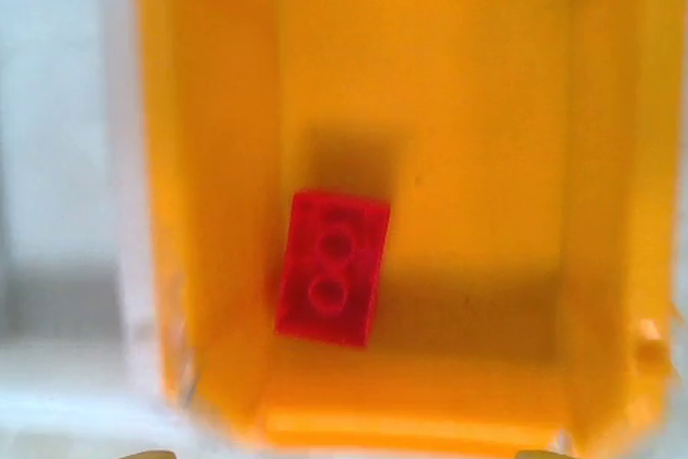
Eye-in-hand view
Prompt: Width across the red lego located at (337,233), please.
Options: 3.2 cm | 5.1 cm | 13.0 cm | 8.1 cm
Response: 3.2 cm

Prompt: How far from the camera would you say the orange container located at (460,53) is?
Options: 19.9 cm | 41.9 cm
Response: 19.9 cm

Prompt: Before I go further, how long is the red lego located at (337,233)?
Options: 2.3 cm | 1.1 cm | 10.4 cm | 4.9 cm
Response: 4.9 cm

